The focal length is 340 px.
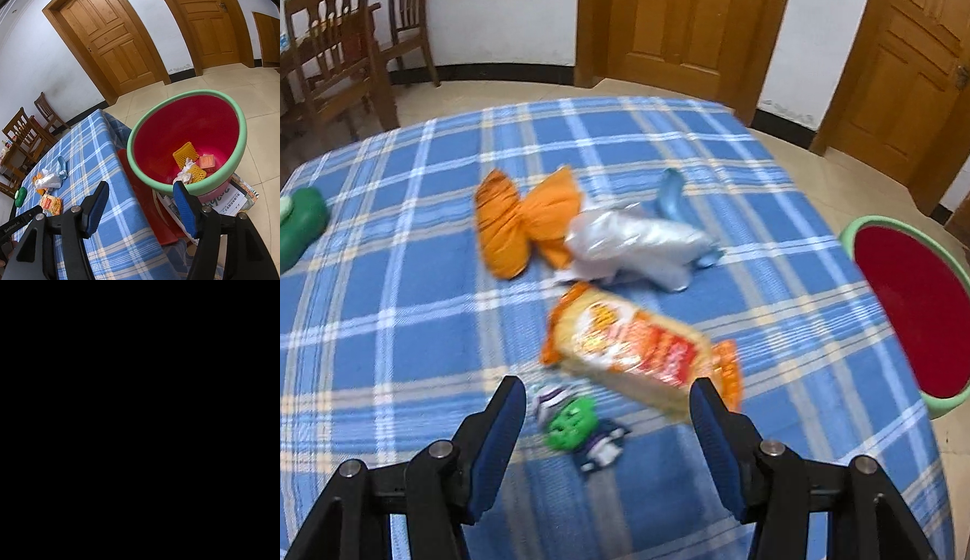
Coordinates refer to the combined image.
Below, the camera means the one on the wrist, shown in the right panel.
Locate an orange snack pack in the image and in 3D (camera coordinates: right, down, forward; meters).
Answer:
[637, 353], at (0.006, 0.032, 0.144)

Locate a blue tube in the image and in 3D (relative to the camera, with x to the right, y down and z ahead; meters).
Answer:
[669, 193], at (0.031, -0.059, 0.222)

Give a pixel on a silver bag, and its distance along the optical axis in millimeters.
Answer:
[632, 245], 158 millimeters

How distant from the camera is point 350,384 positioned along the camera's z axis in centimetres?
13.4

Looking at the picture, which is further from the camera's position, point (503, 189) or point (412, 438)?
point (503, 189)

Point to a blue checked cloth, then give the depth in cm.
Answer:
[342,350], 14.4 cm

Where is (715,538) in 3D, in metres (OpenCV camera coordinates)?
(0.042, 0.115, 0.114)

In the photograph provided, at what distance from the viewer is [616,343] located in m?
0.146

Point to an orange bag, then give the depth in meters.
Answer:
[528, 222], 0.174 meters

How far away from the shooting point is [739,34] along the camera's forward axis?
1323mm

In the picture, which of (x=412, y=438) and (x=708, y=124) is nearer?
(x=412, y=438)

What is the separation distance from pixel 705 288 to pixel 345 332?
0.739 ft

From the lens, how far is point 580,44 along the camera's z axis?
143.3cm

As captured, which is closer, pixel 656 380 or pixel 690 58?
pixel 656 380

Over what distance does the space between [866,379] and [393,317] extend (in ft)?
0.959

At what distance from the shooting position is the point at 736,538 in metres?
0.113

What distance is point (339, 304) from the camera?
0.162m

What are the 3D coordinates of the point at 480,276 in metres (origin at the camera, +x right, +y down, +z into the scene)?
(-0.085, -0.003, 0.186)

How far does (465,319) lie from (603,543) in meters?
0.134

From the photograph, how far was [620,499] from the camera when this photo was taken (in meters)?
0.124

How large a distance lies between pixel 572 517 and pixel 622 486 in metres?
0.027

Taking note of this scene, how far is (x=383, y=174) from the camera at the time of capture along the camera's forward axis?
0.242m
